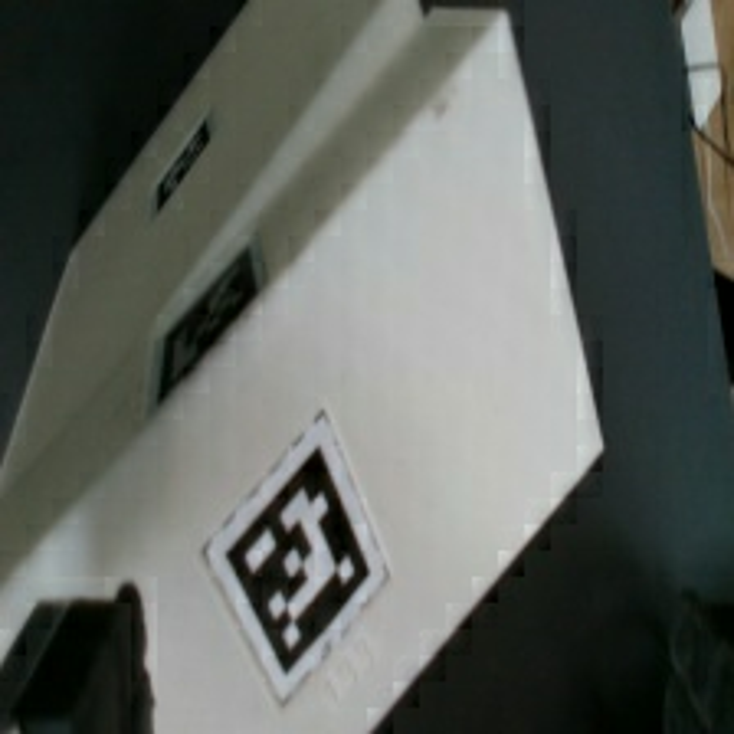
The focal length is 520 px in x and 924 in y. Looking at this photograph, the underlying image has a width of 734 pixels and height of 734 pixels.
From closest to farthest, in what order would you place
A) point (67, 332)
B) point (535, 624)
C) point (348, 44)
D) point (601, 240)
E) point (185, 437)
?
point (185, 437)
point (348, 44)
point (67, 332)
point (601, 240)
point (535, 624)

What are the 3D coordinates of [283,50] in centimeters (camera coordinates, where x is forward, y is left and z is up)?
(15.4, 2.6, 5.2)

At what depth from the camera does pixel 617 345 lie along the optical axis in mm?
348

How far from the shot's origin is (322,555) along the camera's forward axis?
0.310 ft

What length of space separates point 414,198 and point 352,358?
0.060 ft

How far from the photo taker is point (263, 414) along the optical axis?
0.09 m

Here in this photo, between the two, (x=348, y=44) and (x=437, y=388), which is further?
(x=348, y=44)

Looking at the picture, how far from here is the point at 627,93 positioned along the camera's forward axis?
0.31 m

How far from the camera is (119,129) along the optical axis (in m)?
0.22

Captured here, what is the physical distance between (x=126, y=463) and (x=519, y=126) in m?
0.07

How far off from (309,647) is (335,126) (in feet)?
0.19

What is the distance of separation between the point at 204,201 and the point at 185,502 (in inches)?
2.21

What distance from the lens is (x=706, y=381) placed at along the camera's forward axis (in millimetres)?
389

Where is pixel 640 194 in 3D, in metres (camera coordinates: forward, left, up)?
(0.327, -0.169, 0.059)

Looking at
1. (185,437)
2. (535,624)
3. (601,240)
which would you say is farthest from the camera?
(535,624)

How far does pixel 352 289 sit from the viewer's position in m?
0.09

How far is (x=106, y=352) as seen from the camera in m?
0.12

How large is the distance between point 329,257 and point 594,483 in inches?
13.23

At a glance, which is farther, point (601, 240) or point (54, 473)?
point (601, 240)

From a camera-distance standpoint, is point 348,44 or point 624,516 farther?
point 624,516

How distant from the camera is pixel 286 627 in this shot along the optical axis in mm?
95

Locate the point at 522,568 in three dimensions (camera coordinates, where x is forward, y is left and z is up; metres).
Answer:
(0.365, -0.106, -0.082)

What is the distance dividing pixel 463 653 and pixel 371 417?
300 millimetres
